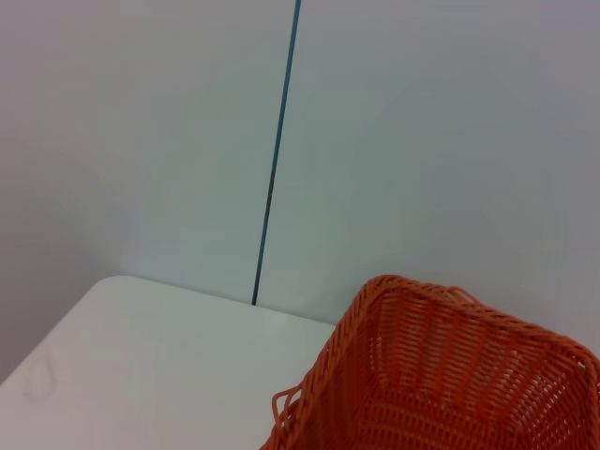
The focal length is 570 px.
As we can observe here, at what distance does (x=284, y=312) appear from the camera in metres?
0.580

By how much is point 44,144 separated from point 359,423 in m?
0.375

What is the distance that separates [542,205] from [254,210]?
252 mm

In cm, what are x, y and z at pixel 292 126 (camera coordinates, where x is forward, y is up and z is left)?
(49.0, 8.7, 0.1)

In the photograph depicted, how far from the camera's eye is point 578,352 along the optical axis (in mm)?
442

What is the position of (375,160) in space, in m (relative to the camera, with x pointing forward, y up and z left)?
(0.494, 0.058, -0.071)

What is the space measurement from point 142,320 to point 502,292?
1.101 ft

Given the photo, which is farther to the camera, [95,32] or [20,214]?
[20,214]

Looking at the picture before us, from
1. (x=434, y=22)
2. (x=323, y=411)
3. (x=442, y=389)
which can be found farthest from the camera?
(x=442, y=389)

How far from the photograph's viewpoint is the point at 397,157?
490 millimetres

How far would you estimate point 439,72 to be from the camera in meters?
0.453

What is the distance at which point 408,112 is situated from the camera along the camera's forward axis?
0.471 m

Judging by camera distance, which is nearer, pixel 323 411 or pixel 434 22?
pixel 323 411

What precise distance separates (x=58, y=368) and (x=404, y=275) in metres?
0.312

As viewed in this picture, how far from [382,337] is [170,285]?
22.6cm

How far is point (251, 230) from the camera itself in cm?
54.4

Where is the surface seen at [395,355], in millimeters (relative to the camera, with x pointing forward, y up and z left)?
(506, -113, -90)

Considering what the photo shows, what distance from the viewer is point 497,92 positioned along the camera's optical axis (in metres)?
0.453

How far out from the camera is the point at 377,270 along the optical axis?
1.782 feet

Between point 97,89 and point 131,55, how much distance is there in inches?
1.83

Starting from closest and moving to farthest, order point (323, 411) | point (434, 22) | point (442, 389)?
point (323, 411)
point (434, 22)
point (442, 389)

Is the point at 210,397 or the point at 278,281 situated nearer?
the point at 210,397

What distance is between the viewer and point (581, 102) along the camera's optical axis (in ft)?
1.467
